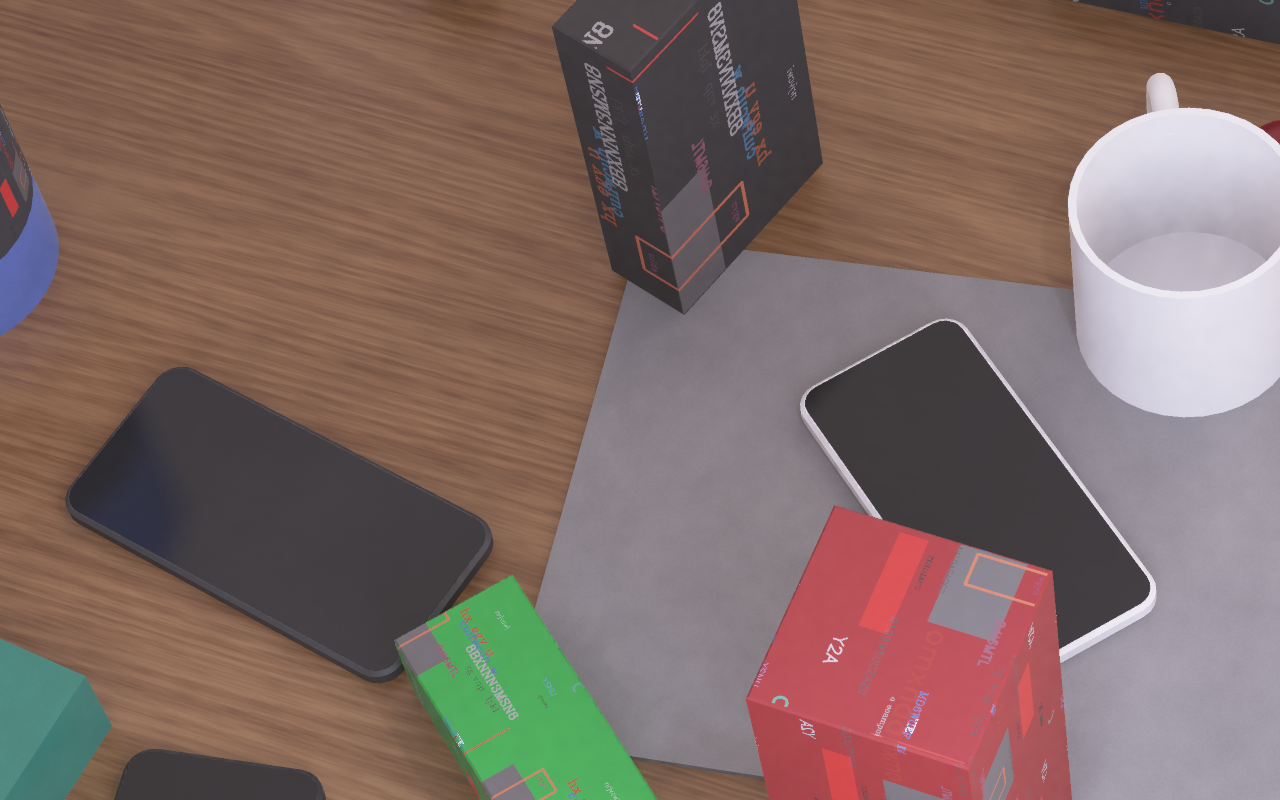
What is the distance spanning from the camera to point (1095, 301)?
1.40 meters

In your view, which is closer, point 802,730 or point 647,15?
point 802,730

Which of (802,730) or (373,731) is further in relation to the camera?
(373,731)

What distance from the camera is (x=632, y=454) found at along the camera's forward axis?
146.2cm

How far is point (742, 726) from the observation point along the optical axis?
4.569 ft

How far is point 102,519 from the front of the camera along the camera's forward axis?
1471 mm

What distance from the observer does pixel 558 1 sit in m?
1.59

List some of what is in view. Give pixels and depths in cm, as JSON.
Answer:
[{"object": "mug", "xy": [1179, 235], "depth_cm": 147.7}]

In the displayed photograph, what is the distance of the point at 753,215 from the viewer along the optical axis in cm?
149.6

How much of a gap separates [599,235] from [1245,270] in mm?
256

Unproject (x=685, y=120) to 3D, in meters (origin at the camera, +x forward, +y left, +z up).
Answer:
(1.412, -0.017, 0.104)

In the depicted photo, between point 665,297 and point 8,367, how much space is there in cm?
26.6

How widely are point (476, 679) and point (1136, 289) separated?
0.28 metres

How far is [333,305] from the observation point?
152.1cm

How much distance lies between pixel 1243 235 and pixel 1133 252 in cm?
4.3

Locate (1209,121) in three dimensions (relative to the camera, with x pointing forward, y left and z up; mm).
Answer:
(1414, -211, 103)

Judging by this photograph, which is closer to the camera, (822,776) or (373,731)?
(822,776)

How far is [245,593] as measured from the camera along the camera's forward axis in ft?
4.74
